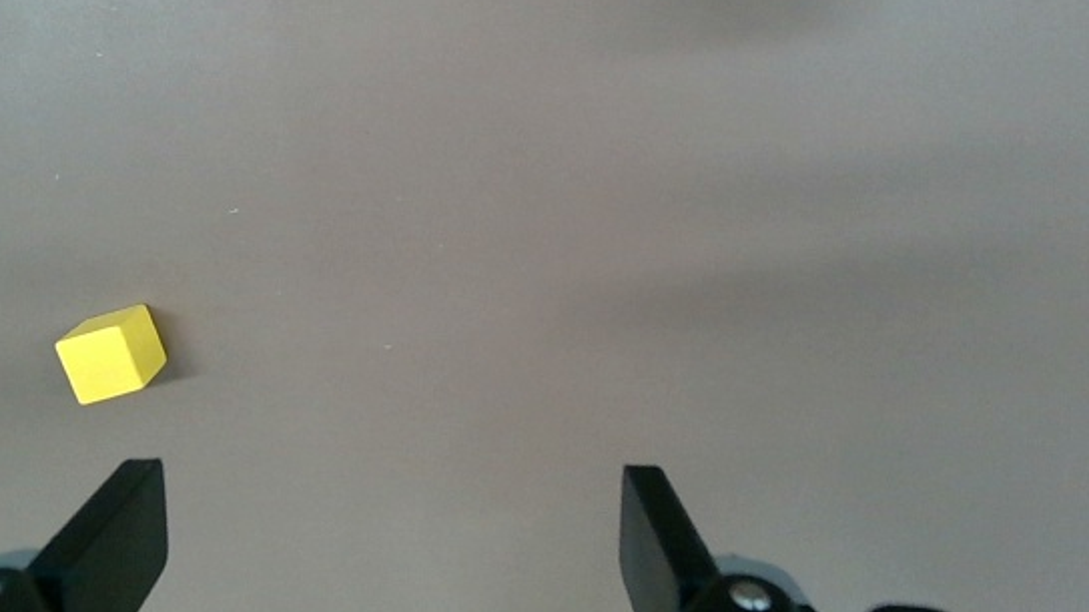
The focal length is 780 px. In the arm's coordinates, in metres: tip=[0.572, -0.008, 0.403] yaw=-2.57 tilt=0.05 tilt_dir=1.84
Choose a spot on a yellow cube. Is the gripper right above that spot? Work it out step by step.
Yellow cube: at (111, 354)
Going straight down, the gripper lands at: (440, 191)
Error right in the image ≈ -0.229 m
Error up in the image ≈ -0.103 m
Image right, in the arm's axes = (cos(yaw), sin(yaw)) = (cos(-2.57), sin(-2.57)) = (-0.841, -0.541)
Image up, in the arm's axes = (-sin(yaw), cos(yaw)) = (0.541, -0.841)
Move = error right × image right + error up × image up = -0.229 × (-0.841, -0.541) + (-0.103) × (0.541, -0.841) = (0.137, 0.211) m
Goal = tip + move = (0.572, -0.008) + (0.137, 0.211) = (0.709, 0.203) m
Length of the move = √(0.137² + 0.211²) = 0.252 m
Lined up (within 0.02 m)? 0.252 ≥ 0.02, so no
